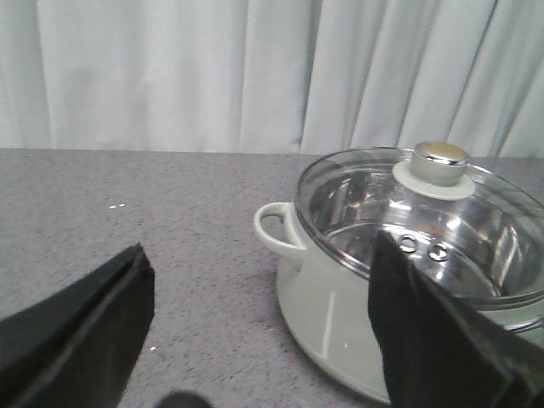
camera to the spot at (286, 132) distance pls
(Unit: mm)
756
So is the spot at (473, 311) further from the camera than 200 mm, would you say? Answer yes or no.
no
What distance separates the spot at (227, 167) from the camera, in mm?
712
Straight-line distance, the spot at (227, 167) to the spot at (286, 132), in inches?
5.1
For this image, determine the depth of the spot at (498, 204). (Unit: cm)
41.9
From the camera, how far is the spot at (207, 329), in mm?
413
